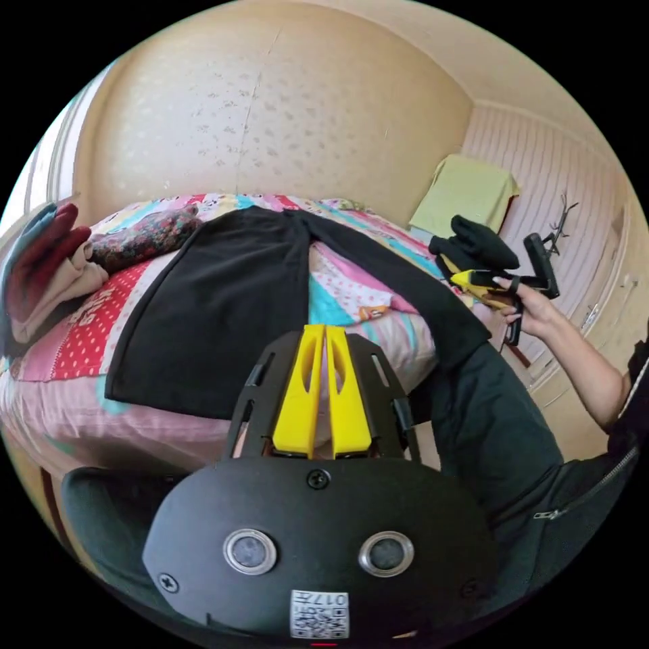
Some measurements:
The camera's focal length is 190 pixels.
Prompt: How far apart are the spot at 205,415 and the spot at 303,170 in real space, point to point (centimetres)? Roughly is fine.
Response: Approx. 194 centimetres

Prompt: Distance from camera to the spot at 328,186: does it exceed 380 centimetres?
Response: No

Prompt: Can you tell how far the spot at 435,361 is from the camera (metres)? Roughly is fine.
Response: Approx. 0.44 metres

